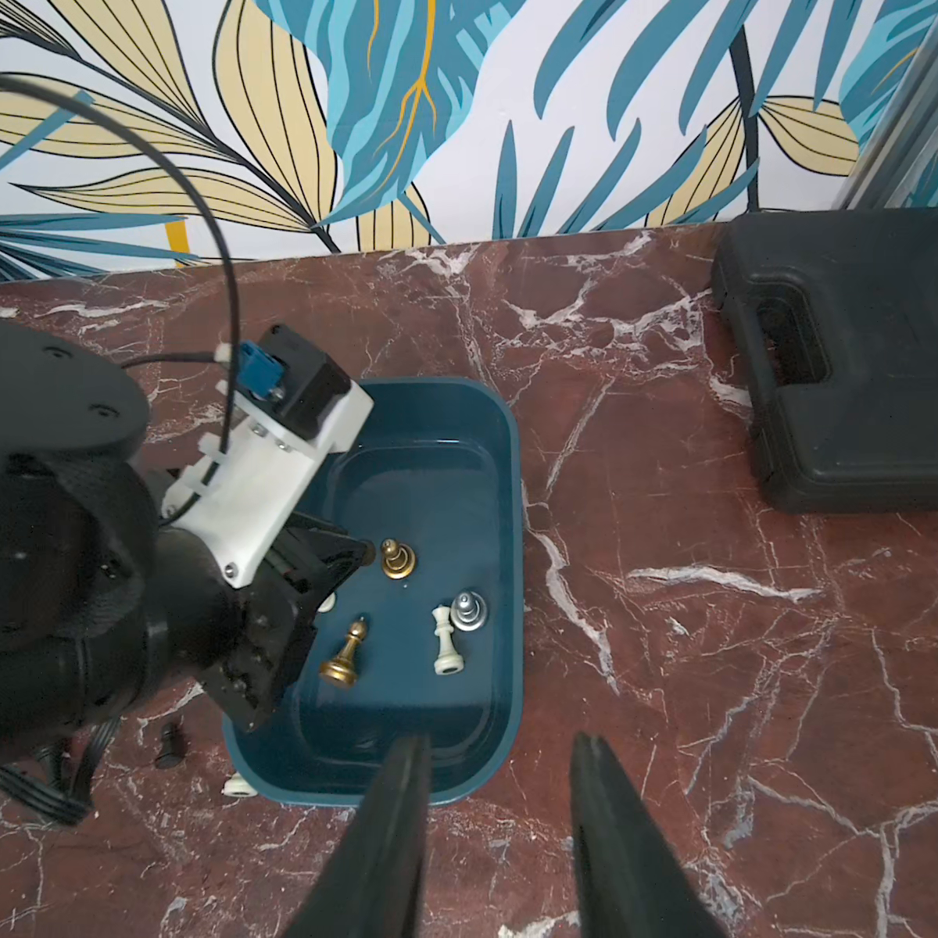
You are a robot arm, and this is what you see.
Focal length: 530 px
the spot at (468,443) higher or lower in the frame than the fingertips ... higher
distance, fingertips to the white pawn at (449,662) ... 25.7 cm
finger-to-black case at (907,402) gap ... 38.7 cm
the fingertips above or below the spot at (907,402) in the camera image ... below
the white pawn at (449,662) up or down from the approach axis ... down
